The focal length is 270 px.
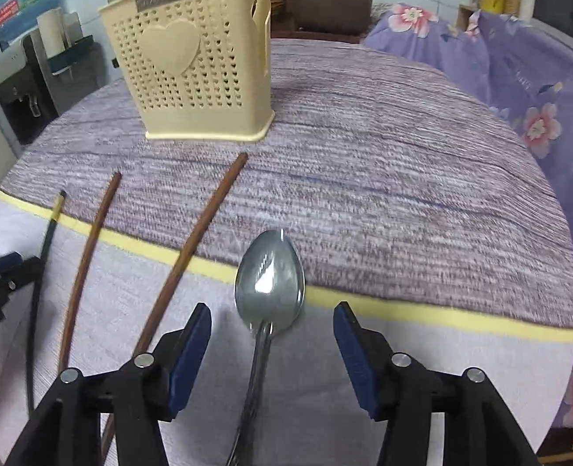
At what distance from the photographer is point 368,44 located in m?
0.569

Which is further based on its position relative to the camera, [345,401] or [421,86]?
[421,86]

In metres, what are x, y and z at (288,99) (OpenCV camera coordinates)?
(0.003, -0.153, 0.284)

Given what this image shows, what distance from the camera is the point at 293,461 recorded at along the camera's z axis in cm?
9.1

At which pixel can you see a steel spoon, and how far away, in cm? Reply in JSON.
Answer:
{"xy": [267, 307], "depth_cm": 12.7}

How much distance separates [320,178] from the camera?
201 millimetres

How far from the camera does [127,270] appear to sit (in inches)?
6.09

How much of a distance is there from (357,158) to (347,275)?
11.1 centimetres

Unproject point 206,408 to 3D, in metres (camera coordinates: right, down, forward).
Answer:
(-0.038, 0.085, 0.107)

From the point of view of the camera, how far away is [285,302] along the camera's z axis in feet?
0.420

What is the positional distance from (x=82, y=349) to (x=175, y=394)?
110mm

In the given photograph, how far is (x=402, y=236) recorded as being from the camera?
166 millimetres

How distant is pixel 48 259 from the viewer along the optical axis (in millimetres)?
159

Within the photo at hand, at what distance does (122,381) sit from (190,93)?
0.218 meters

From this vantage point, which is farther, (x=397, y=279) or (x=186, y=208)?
(x=186, y=208)

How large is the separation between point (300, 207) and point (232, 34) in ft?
0.446

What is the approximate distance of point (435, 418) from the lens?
0.097 meters

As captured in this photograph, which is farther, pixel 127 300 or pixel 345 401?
pixel 127 300
